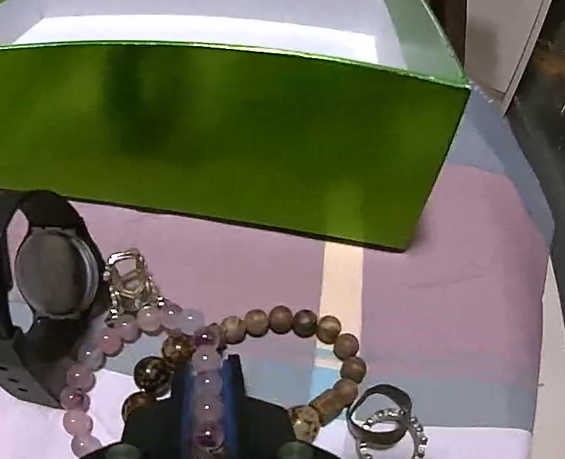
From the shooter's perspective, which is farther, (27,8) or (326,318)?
(27,8)

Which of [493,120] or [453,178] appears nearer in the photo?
[453,178]

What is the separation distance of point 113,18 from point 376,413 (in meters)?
0.31

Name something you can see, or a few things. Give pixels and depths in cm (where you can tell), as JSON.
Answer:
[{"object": "pale purple bead bracelet", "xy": [103, 367]}, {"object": "pink striped cloth", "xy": [429, 296], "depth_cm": 15.5}]

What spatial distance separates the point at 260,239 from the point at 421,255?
64mm

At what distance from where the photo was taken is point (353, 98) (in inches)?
4.77

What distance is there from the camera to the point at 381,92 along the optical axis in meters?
0.12

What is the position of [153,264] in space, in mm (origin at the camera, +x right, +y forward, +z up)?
(-46, 152, -12)

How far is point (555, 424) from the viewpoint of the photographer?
0.57m

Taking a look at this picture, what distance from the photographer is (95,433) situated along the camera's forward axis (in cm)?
10.9

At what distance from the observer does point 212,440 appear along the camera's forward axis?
4.29 inches

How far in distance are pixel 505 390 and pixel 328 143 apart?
0.339ft

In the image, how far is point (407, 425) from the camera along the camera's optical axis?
4.72 inches

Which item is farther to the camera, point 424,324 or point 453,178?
point 453,178

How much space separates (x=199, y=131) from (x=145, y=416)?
88mm

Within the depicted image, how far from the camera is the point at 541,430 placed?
56.2 cm

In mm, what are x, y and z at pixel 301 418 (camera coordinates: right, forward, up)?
(7, 118, -54)

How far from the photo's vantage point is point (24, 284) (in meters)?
0.12
